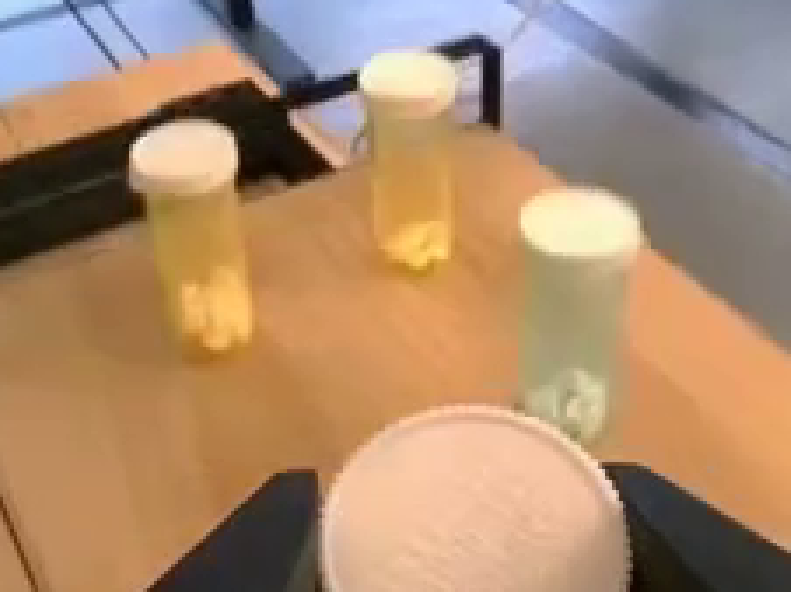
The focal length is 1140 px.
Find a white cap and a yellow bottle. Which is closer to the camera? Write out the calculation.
White cap: pixel (470, 516), depth ≈ 9.5 cm
Yellow bottle: pixel (183, 148), depth ≈ 28.8 cm
Comparison: 9.5 < 28.8
Answer: white cap
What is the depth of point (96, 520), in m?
0.28
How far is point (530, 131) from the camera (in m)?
2.31
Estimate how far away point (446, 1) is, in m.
2.79
